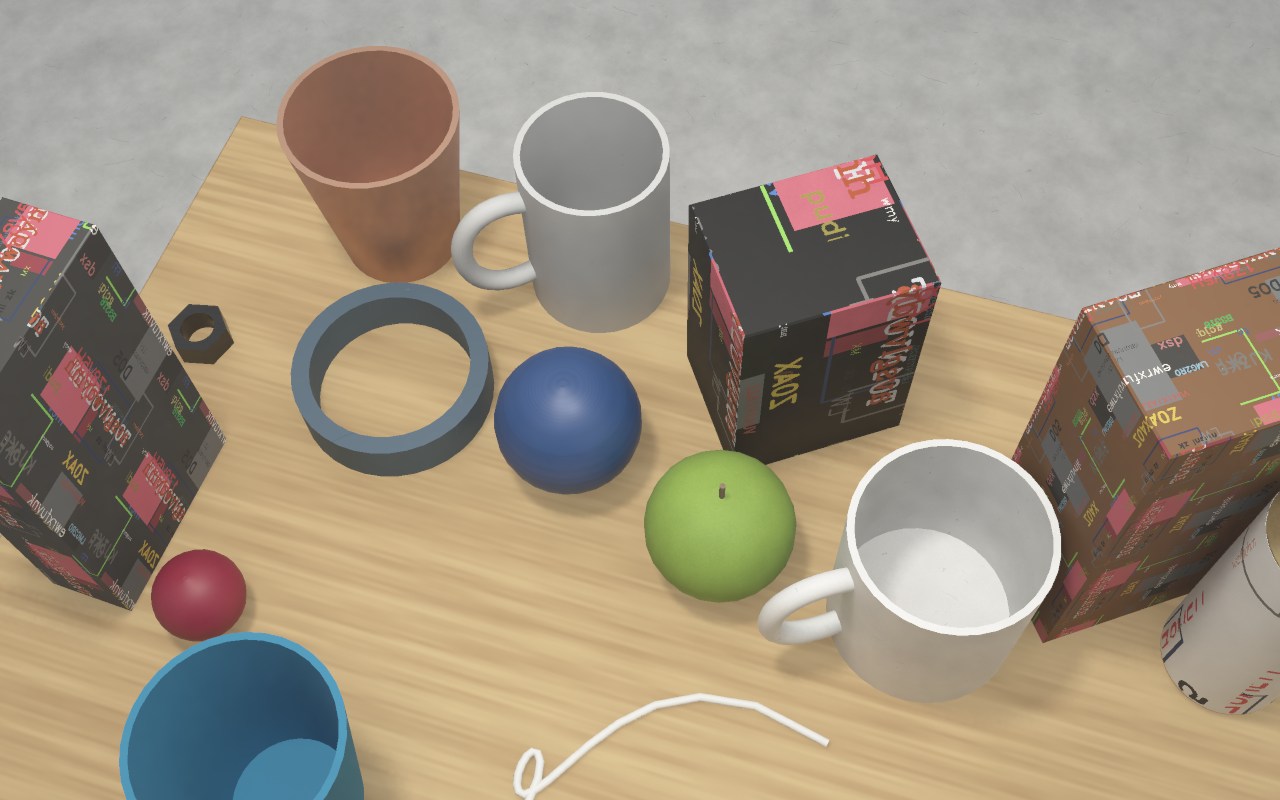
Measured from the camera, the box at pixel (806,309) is 0.556 meters away.
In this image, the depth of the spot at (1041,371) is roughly 0.682 meters.
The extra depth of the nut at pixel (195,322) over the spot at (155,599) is 0.097 meters.
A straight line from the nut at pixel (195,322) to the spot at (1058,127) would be 1.233 meters long.
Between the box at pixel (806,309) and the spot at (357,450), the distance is 0.221 meters.
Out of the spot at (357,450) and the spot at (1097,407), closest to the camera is the spot at (1097,407).
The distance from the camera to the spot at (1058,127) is 1.665 meters.
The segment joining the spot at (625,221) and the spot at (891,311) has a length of 0.127 meters.
